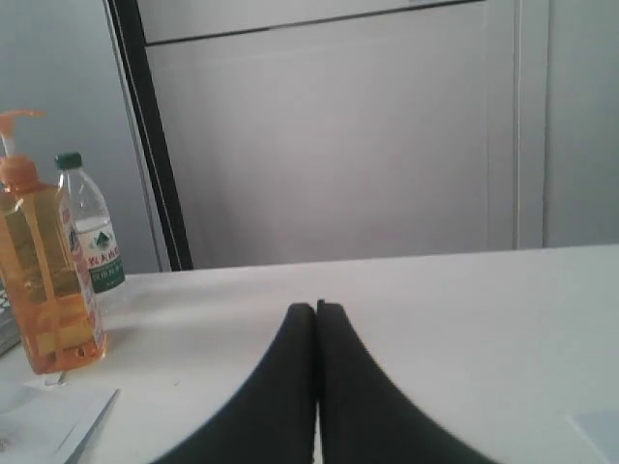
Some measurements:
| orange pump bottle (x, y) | column 44, row 280 |
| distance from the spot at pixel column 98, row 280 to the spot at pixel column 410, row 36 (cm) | 76.5 |
